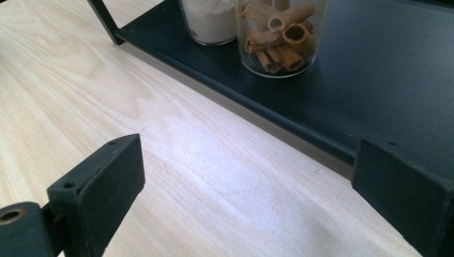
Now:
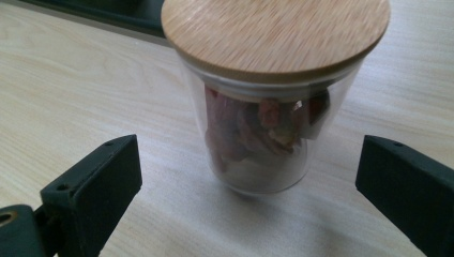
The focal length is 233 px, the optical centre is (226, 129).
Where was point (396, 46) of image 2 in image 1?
out of view
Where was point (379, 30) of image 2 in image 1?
out of view
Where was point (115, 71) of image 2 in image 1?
[295, 227]
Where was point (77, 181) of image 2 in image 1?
on the gripper
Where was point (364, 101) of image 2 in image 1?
out of view
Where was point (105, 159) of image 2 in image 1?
on the gripper
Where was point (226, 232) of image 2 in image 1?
out of view
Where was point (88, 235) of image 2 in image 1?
on the gripper
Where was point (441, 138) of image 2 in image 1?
out of view
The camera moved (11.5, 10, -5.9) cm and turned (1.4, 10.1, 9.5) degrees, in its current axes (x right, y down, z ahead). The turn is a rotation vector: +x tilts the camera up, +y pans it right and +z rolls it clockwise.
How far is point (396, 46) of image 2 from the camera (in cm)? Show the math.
Match in image 1: out of view, so can't triangulate
Estimated depth ~ 18.6 cm
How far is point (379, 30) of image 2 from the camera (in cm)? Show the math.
Match in image 1: out of view, so can't triangulate
Estimated depth ~ 5.9 cm
